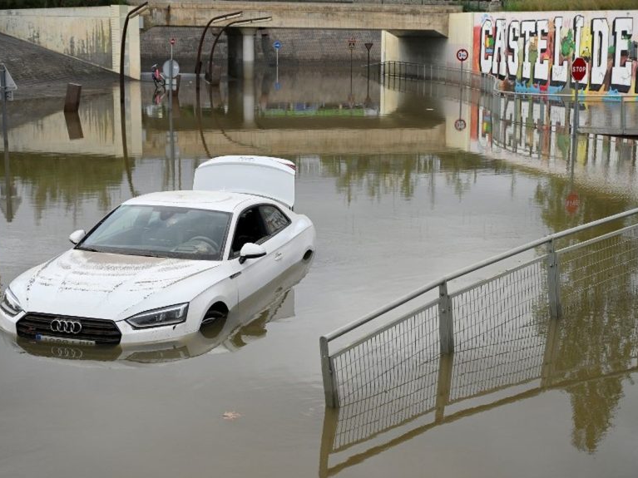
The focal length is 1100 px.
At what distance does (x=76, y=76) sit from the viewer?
54.1 m

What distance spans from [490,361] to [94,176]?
1336 centimetres

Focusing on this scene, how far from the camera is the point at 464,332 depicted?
10657 millimetres

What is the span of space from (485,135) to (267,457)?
77.0 feet

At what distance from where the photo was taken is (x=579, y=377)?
32.2 feet

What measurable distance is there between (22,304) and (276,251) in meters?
3.34

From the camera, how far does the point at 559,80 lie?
149 ft

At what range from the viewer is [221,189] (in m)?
15.2

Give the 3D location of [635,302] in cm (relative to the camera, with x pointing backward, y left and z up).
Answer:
(-1204, -351, -70)

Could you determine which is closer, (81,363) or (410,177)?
(81,363)

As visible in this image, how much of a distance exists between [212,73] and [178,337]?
1830 inches

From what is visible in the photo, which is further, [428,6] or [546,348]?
[428,6]

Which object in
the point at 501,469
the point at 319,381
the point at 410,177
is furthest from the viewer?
the point at 410,177

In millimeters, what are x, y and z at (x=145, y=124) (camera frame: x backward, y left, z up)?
(-33392, 5270, 3482)

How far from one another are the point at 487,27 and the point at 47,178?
3662cm

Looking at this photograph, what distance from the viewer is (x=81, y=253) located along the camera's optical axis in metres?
11.8

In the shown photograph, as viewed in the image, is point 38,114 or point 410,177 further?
point 38,114

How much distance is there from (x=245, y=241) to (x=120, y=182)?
932cm

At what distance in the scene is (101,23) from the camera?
2202 inches

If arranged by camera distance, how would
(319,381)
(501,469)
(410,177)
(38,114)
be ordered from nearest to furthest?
1. (501,469)
2. (319,381)
3. (410,177)
4. (38,114)

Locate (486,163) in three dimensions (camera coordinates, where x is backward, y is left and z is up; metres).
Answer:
(-24.23, -3.71, 1.68)

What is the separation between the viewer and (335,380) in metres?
8.91

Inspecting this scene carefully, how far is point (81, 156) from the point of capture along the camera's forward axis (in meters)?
25.0
